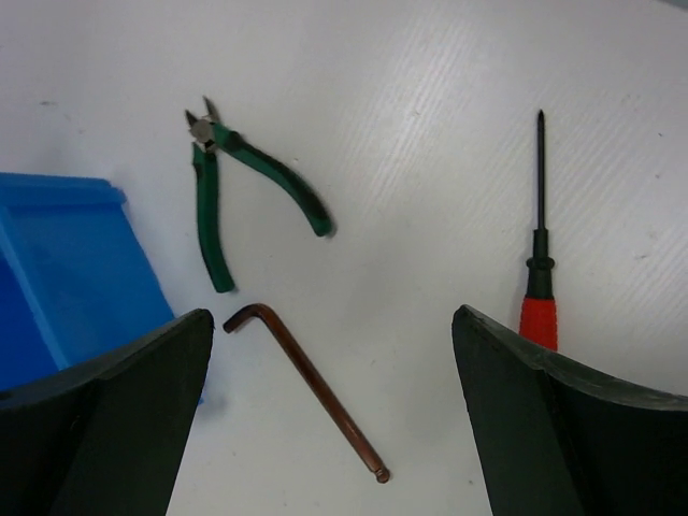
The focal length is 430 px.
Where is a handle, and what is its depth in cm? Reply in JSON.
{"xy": [204, 160], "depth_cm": 33.2}
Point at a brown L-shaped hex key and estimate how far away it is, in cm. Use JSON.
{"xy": [259, 311], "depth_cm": 34.3}
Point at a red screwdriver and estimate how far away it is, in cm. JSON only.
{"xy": [539, 311], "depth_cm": 25.4}
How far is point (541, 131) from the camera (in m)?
0.253
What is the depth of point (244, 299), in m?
0.354
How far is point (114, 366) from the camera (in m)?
0.093
